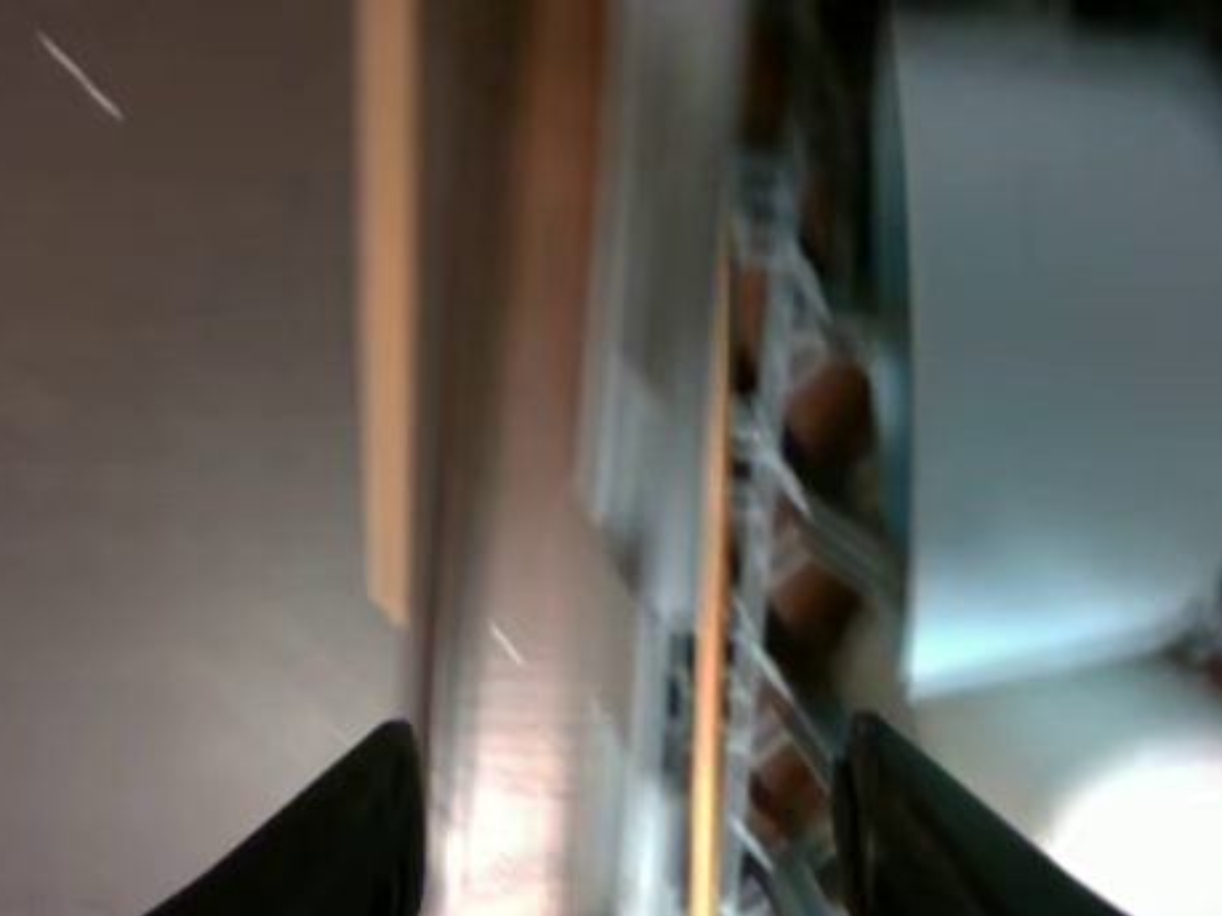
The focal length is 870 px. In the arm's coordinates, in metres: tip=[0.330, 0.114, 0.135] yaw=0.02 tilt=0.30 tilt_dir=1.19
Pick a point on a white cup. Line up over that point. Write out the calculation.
White cup: at (1156, 826)
Where the gripper would land: (553, 522)
Gap right in the picture ≈ 0.102 m
Gap up in the picture ≈ -0.035 m
Picture right, in the arm's axes = (cos(yaw), sin(yaw)) = (cos(0.02), sin(0.02)) = (1.000, 0.020)
Picture up, in the arm's axes = (-sin(yaw), cos(yaw)) = (-0.020, 1.000)
Move = gap right × picture right + gap up × picture up = 0.102 × (1.000, 0.020) + (-0.035) × (-0.020, 1.000) = (0.103, -0.033) m
Target = tip + move = (0.330, 0.114) + (0.103, -0.033) = (0.433, 0.081) m
Length of the move = √(0.103² + (-0.033)²) = 0.108 m
Lined up before moving (within 0.02 m)? 0.108 ≥ 0.02, so no
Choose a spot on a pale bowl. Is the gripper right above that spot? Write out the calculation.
Pale bowl: at (1074, 347)
Where the gripper would land: (553, 522)
Gap right in the picture ≈ 0.063 m
Gap up in the picture ≈ 0.049 m
Picture right, in the arm's axes = (cos(yaw), sin(yaw)) = (cos(0.02), sin(0.02)) = (1.000, 0.020)
Picture up, in the arm's axes = (-sin(yaw), cos(yaw)) = (-0.020, 1.000)
Move = gap right × picture right + gap up × picture up = 0.063 × (1.000, 0.020) + 0.049 × (-0.020, 1.000) = (0.062, 0.050) m
Target = tip + move = (0.330, 0.114) + (0.062, 0.050) = (0.392, 0.164) m
Length of the move = √(0.062² + 0.050²) = 0.080 m
Lined up (within 0.02 m)? 0.080 ≥ 0.02, so no
